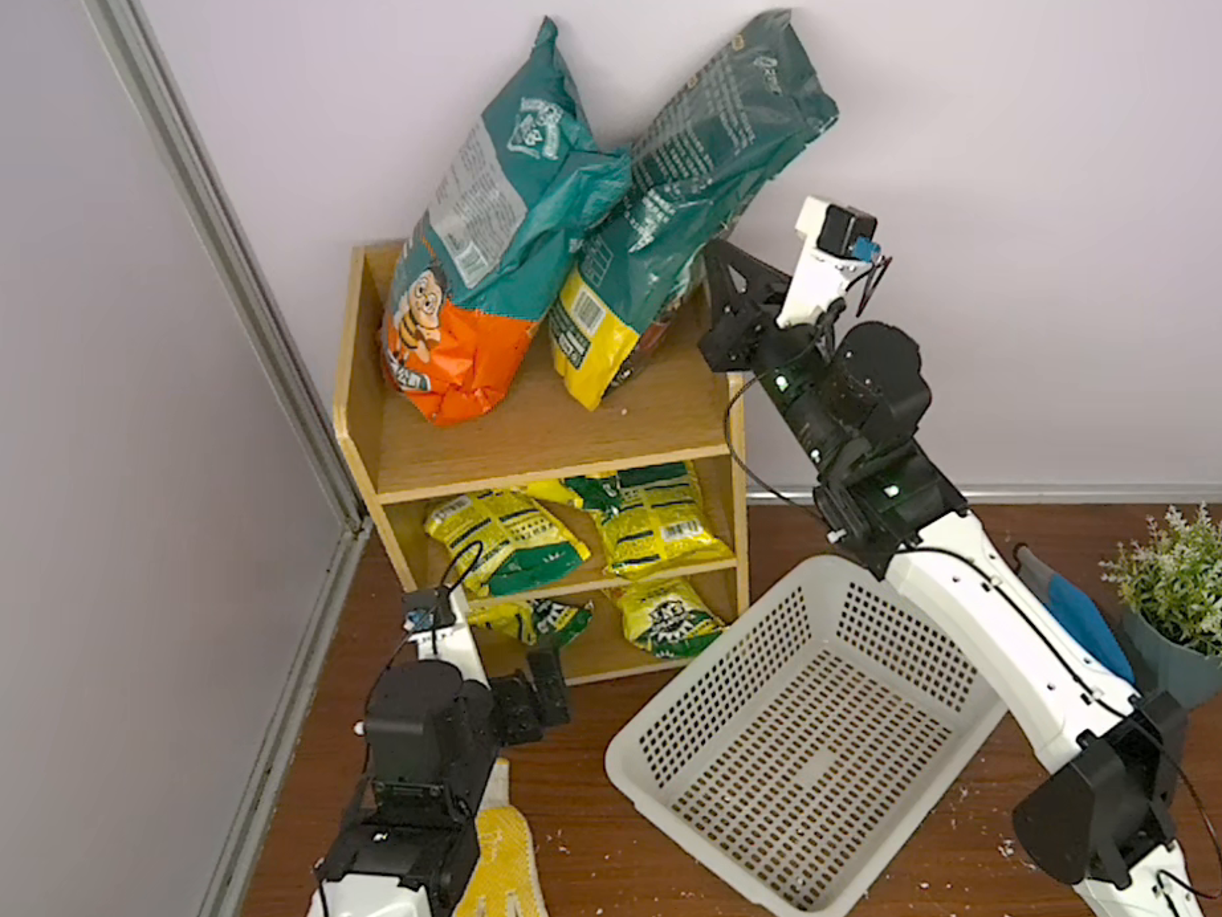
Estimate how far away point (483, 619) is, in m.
1.04
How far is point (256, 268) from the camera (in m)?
1.02
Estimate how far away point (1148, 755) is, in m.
0.64
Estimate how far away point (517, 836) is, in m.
0.94
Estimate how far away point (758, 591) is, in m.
1.00
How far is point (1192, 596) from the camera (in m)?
0.91
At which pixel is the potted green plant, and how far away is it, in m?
(1200, 602), 0.914 m
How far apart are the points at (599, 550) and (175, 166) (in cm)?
53.3
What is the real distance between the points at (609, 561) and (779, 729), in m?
0.26
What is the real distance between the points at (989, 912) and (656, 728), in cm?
35.6
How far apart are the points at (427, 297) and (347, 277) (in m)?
0.15
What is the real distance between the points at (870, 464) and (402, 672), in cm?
35.3
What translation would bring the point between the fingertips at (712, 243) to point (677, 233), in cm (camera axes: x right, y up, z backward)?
-2.8, 1.1, -0.9
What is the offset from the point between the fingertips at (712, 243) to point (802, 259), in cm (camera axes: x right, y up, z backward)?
6.7, -3.5, 6.7
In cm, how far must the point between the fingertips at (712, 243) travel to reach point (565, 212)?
11.3
